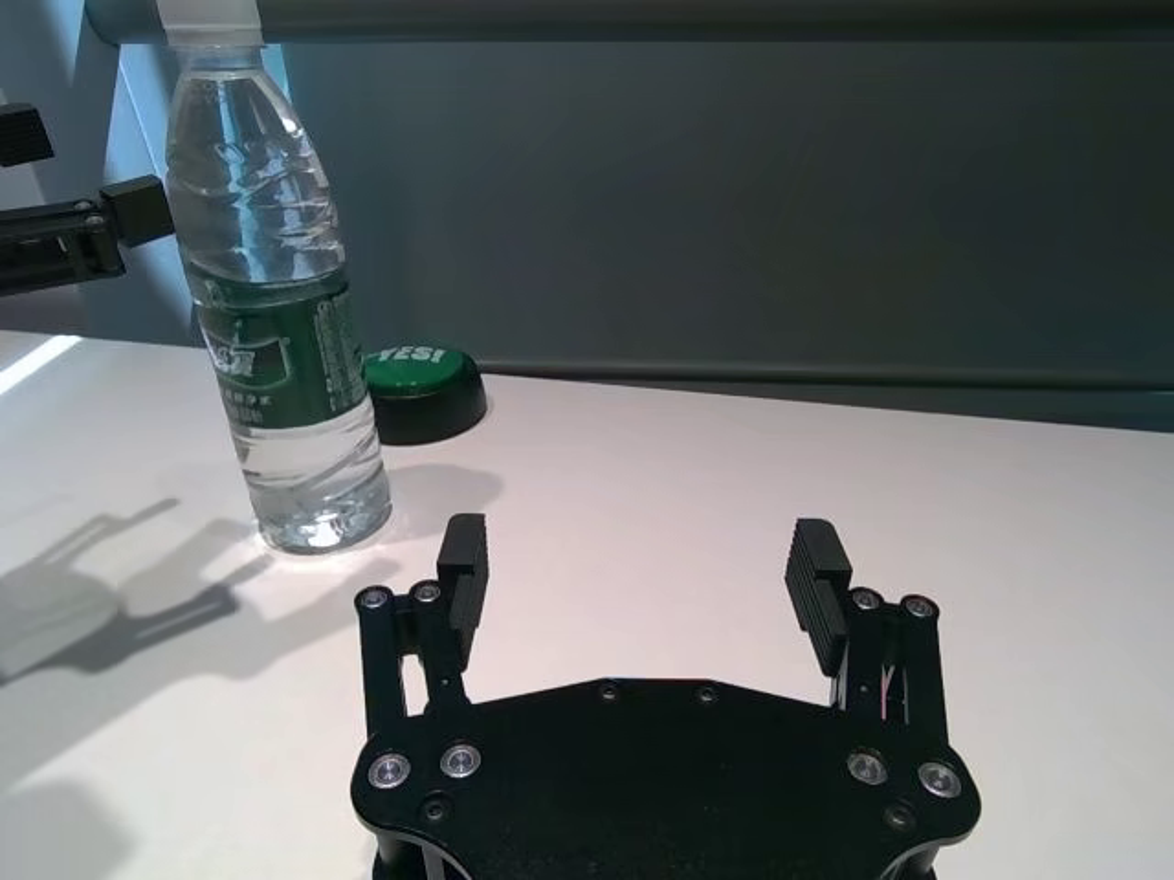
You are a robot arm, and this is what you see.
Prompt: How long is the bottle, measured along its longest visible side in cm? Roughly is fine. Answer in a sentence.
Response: In the real world, the longest dimension of the bottle is about 20cm.

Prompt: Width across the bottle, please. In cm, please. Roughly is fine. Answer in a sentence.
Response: The bottle has a width of 6cm.

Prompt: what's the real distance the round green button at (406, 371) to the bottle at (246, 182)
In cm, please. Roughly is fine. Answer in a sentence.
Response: The Euclidean distance from the round green button at (406, 371) to the bottle at (246, 182) measures 18cm.

